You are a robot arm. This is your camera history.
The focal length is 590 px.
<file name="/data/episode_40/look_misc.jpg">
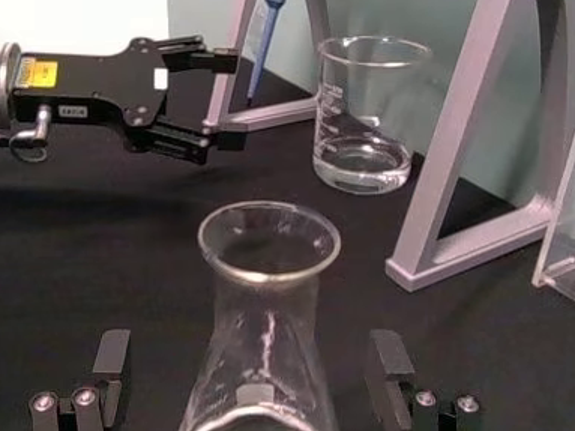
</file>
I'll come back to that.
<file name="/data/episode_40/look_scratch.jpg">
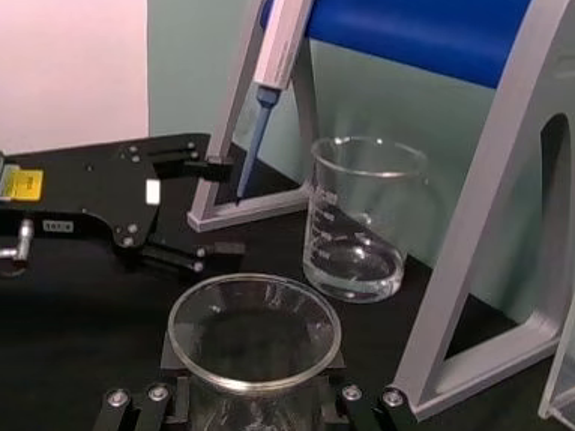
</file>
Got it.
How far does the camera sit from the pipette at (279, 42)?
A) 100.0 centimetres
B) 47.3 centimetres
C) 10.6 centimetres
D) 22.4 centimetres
B
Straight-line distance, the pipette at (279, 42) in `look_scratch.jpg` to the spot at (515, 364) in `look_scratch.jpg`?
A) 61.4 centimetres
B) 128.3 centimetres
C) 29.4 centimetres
C
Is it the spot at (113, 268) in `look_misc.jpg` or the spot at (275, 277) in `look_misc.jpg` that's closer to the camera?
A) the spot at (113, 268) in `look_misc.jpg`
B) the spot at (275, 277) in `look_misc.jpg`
B
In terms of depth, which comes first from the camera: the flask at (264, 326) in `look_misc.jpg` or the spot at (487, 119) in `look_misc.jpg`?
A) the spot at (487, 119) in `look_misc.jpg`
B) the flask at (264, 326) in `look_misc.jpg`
B
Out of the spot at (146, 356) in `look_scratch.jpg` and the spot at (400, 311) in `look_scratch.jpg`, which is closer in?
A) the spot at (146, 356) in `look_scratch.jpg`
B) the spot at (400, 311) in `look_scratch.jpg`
A
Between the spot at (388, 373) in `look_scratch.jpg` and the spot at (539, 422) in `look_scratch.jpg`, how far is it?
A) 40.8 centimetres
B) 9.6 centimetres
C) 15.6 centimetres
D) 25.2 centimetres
B
